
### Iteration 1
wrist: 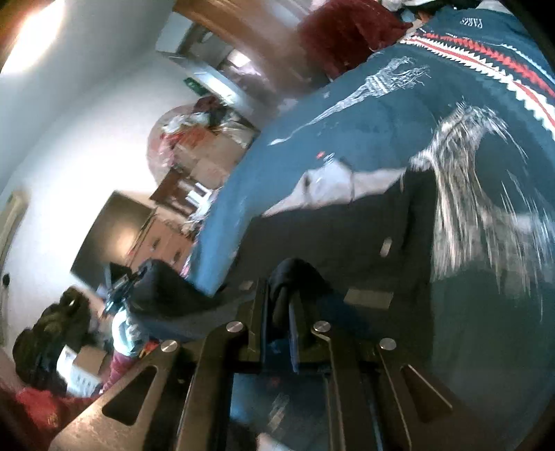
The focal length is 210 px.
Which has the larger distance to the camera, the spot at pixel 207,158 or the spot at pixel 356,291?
The spot at pixel 207,158
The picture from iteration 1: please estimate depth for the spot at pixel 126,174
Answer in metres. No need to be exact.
1.6 metres
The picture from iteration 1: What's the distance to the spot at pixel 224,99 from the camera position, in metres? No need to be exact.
1.9 metres

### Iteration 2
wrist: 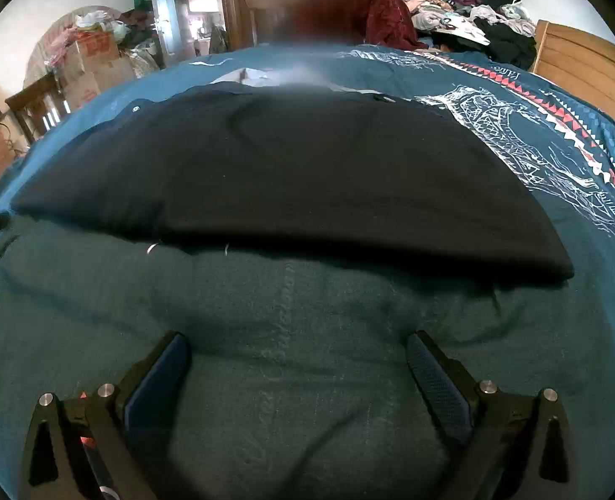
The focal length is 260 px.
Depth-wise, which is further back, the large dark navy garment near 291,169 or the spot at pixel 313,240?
The large dark navy garment near 291,169
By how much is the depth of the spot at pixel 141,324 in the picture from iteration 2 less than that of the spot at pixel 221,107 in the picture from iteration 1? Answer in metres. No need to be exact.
1.9 metres
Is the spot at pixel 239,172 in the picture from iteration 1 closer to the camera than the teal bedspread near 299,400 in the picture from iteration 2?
No

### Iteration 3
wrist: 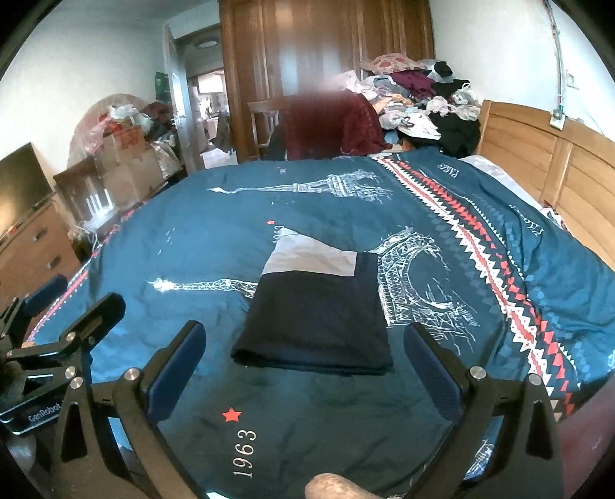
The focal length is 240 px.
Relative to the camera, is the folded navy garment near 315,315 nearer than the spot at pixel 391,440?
No
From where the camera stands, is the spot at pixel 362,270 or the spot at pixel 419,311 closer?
The spot at pixel 419,311
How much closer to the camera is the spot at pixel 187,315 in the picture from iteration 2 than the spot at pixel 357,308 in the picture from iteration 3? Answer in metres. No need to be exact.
0.3 metres
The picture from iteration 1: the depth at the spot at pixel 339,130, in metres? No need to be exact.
0.6 metres
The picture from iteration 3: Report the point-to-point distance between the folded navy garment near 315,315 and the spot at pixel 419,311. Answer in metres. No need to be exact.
0.2 metres
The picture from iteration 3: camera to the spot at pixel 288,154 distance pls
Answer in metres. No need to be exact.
1.5 metres
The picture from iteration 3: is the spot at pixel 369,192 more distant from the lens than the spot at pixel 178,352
Yes
